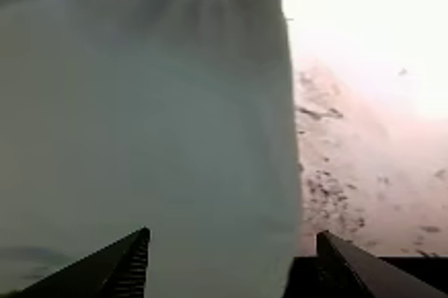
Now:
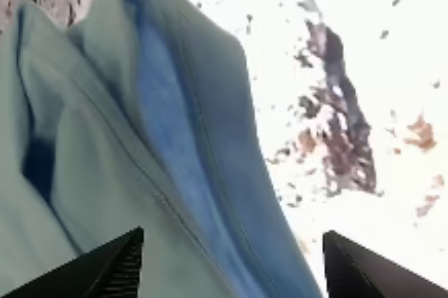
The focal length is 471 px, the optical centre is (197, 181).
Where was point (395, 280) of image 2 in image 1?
on the gripper
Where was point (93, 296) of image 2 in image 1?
on the gripper
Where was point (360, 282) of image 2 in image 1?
on the gripper
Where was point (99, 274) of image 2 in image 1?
on the gripper
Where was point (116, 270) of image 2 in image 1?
on the gripper
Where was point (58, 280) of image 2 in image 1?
on the gripper
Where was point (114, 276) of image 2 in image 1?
on the gripper
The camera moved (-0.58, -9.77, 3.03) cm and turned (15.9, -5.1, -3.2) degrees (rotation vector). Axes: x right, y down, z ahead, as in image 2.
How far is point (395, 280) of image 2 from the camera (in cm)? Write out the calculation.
Same point in image 1: it moves with the camera, so can't triangulate
Depth ≈ 13.1 cm
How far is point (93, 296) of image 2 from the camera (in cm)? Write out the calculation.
Same point in image 1: it moves with the camera, so can't triangulate
Depth ≈ 13.5 cm
